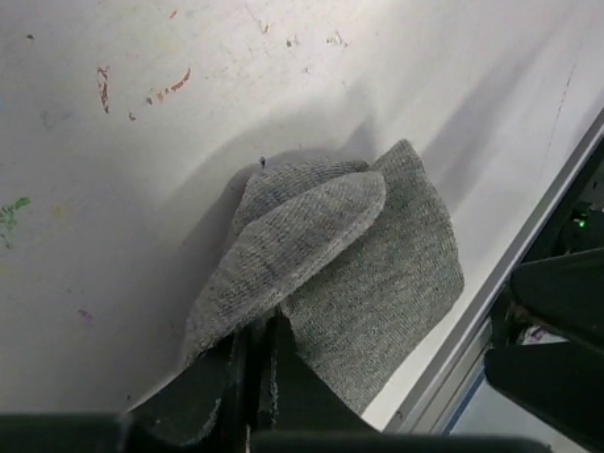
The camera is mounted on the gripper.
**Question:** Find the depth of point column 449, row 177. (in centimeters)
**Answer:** 23.8 cm

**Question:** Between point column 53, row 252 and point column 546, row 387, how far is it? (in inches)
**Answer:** 6.3 in

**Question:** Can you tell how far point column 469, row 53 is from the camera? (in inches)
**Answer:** 8.6 in

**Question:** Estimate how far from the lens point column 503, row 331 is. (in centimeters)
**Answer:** 34.0 cm

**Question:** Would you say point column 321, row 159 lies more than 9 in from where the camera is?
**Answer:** no

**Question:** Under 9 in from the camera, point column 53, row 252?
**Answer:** yes

